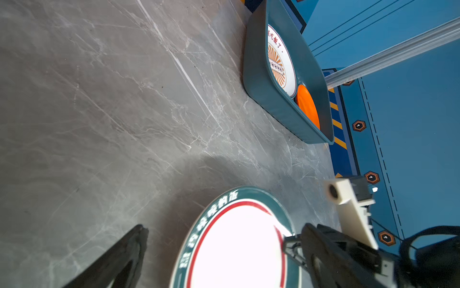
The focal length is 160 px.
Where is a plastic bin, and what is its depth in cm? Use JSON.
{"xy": [264, 90], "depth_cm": 29.9}
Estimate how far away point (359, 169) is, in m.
0.651
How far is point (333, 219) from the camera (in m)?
0.548
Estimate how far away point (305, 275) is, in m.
0.338
